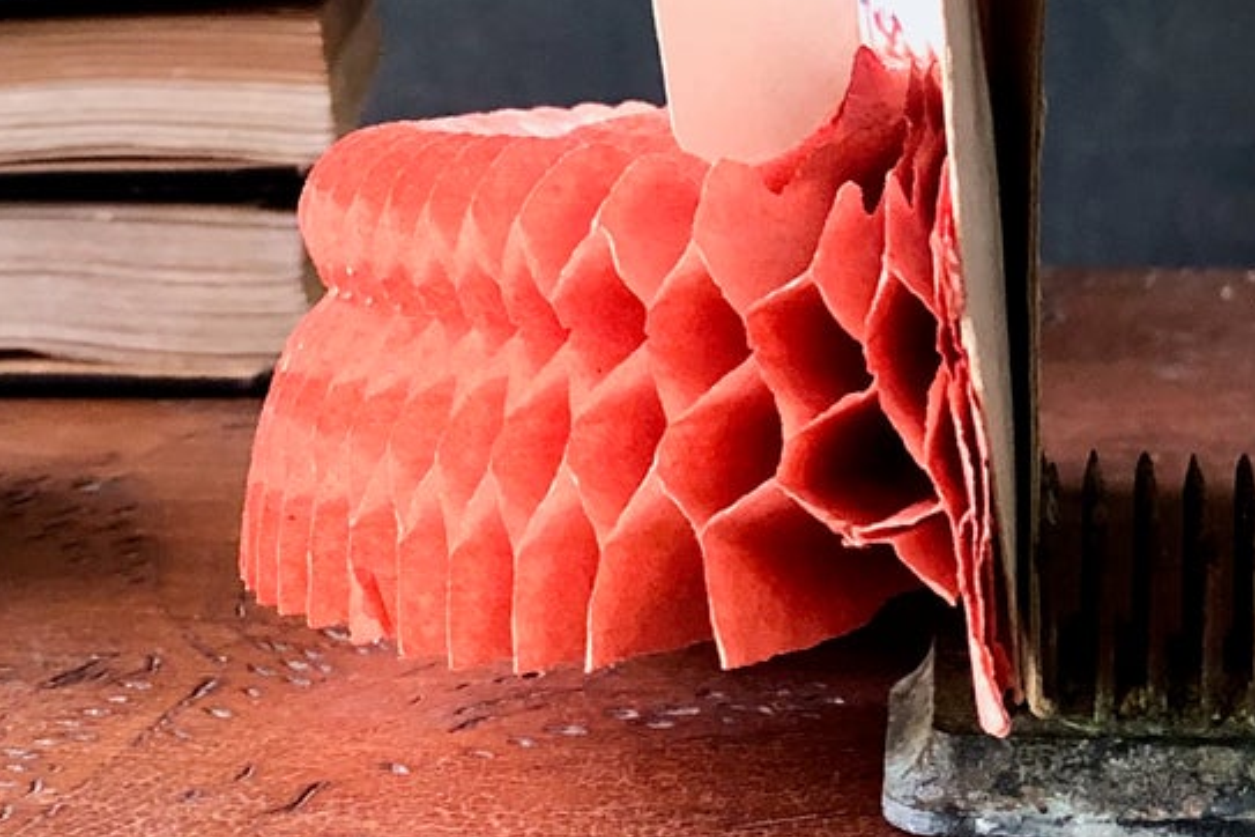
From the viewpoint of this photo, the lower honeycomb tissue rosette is 0.37 meters away.
